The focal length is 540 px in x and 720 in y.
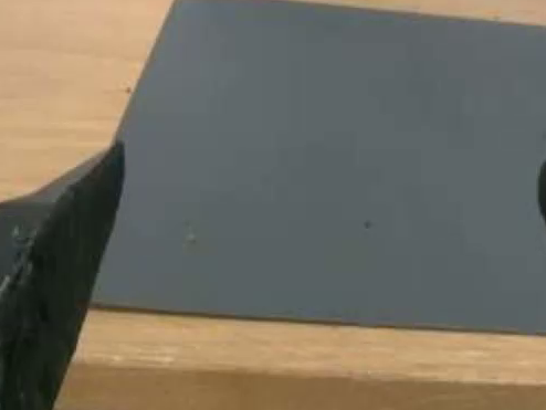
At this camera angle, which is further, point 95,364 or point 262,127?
point 262,127

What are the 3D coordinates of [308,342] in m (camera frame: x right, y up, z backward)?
(0.018, -0.048, -0.254)

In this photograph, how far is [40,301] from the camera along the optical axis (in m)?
0.093

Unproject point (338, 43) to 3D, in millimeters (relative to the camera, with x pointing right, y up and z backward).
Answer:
(63, 114, -498)

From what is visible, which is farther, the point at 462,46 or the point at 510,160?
the point at 462,46

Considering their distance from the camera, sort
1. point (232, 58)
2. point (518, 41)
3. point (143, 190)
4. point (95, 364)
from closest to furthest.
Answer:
1. point (95, 364)
2. point (143, 190)
3. point (232, 58)
4. point (518, 41)

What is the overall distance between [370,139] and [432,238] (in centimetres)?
9.1

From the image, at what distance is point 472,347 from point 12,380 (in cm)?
22.0

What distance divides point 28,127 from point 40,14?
0.182 m

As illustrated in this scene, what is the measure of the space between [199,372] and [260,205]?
9.1 cm

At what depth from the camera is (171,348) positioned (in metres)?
0.247

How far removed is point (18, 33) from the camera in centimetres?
46.4

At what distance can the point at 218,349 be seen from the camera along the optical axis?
24.9 centimetres

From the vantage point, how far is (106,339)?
0.246 meters

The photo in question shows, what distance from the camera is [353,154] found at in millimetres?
360

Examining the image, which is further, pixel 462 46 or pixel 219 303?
pixel 462 46

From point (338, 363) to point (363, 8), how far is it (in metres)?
0.398

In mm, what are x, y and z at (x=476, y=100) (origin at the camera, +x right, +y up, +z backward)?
(169, 65, -435)

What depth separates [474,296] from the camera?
0.901 ft

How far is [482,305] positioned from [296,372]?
10.0 centimetres

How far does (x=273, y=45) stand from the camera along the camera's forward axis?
0.481m

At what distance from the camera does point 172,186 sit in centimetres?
31.8

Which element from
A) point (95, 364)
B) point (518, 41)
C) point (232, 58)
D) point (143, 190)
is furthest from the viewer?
point (518, 41)
